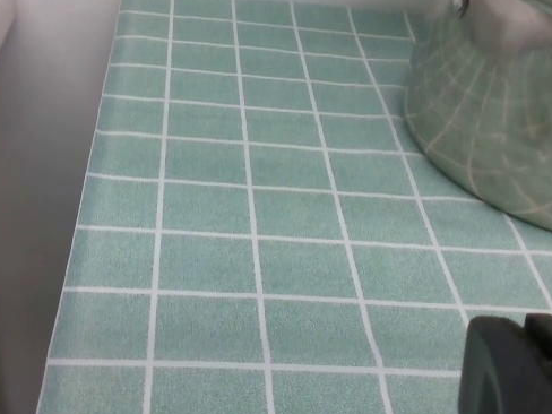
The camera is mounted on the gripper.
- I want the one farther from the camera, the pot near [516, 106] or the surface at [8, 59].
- The surface at [8, 59] is farther.
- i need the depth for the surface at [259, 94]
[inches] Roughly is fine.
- About 18 in from the camera.
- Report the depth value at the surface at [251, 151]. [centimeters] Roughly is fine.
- The surface at [251, 151] sits about 41 cm away.
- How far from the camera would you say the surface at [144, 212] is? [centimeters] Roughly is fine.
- I'd say 36 cm.
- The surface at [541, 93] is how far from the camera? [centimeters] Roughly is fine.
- Its depth is about 35 cm.
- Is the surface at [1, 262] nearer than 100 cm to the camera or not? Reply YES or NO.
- YES
